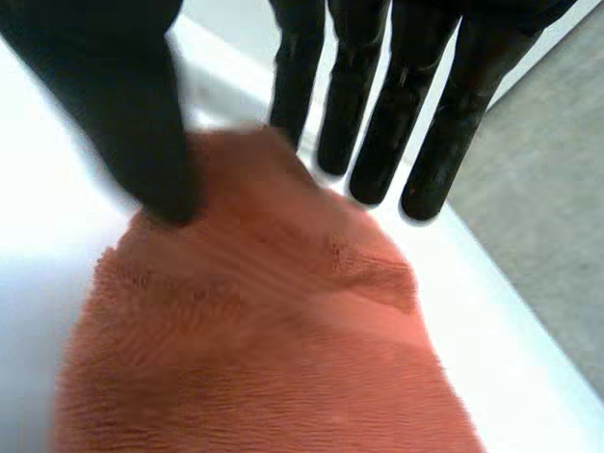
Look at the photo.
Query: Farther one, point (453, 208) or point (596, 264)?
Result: Point (453, 208)
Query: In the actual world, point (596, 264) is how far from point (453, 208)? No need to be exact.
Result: 27 centimetres
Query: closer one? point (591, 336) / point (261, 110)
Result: Point (261, 110)
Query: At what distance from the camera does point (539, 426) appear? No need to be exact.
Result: 35 centimetres
